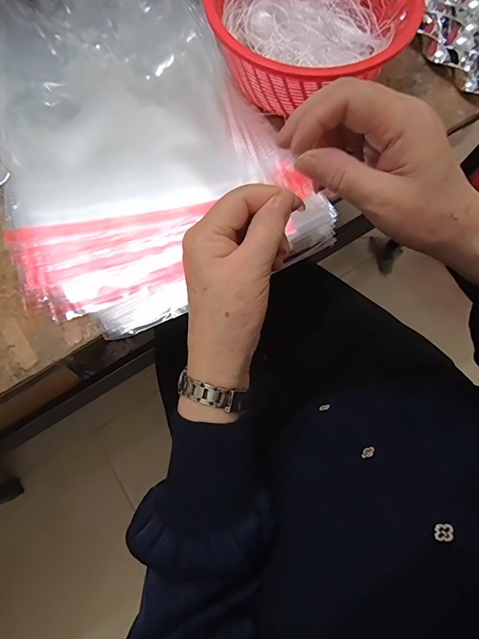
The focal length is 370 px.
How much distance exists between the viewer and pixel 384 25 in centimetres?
35.4

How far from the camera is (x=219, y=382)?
0.232 metres

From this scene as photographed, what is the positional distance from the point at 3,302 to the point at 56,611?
103.8 centimetres

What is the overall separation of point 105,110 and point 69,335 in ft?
0.771

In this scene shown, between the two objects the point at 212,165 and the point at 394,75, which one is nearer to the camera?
the point at 212,165

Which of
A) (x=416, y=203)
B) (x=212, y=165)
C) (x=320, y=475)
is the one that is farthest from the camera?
(x=320, y=475)

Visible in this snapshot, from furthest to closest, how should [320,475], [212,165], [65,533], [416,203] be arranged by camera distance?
[65,533] > [320,475] > [212,165] > [416,203]

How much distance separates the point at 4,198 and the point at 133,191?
114 mm

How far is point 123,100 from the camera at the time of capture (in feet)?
1.224

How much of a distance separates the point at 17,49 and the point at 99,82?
99mm

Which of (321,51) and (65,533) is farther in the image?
(65,533)

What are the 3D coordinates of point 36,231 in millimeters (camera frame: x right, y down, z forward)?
(-178, -77, 315)

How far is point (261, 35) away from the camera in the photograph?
1.162ft

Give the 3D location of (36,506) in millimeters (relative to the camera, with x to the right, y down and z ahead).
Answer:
(-554, 506, 981)

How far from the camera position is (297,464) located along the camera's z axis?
0.388 metres

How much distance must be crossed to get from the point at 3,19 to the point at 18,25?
0.051 ft

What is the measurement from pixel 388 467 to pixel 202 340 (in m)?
0.267

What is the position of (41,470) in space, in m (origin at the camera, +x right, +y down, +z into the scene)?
(-0.554, 0.421, 1.007)

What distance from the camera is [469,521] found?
13.69 inches

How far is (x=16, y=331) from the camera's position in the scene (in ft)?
1.002

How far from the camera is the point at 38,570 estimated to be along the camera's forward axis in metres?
0.940

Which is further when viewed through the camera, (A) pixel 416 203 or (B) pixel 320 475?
(B) pixel 320 475

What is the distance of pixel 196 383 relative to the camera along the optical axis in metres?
0.235
